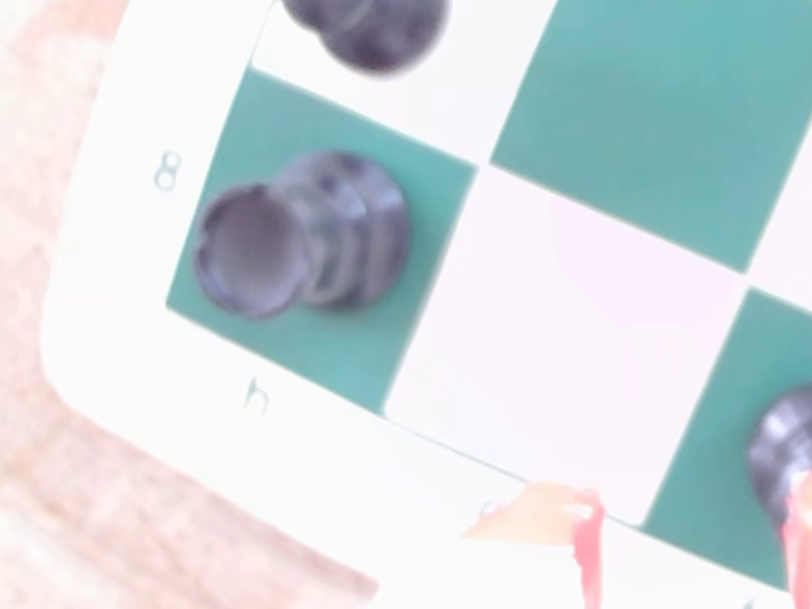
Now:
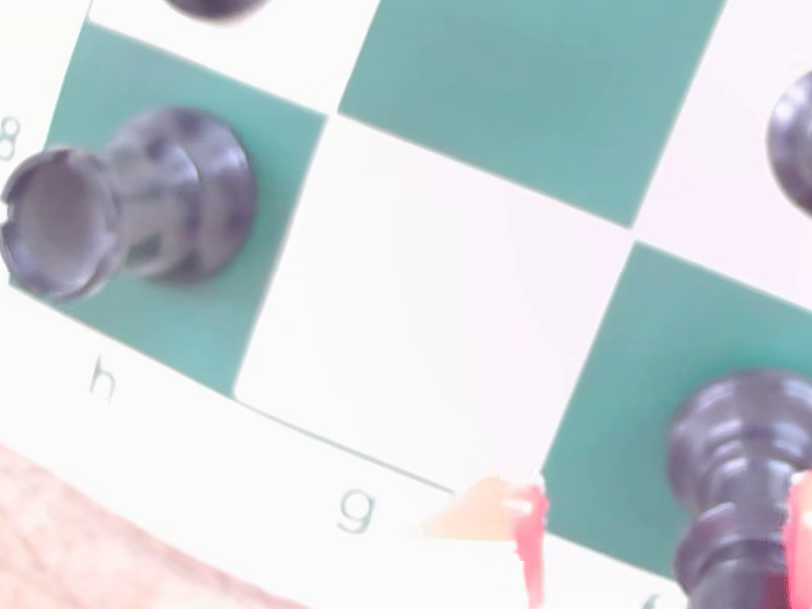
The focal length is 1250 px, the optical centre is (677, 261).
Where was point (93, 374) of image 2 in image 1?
[247, 392]
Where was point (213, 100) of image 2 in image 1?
[370, 146]
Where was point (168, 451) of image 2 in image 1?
[312, 460]
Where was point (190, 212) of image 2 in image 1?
[361, 245]
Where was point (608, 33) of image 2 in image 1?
[729, 104]
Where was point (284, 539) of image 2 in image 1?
[418, 540]
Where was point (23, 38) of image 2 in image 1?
[185, 80]
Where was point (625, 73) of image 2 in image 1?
[743, 140]
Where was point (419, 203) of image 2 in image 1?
[558, 246]
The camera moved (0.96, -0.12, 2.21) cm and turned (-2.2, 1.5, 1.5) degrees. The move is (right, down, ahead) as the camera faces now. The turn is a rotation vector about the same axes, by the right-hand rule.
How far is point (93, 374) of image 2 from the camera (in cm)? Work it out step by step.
Match in image 1: (247, 392)
Lens distortion: too large to triangulate
Depth by eye ≈ 14.1 cm
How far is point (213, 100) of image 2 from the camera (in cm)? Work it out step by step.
Match in image 1: (370, 146)
Lens distortion: too large to triangulate
Depth by eye ≈ 13.7 cm
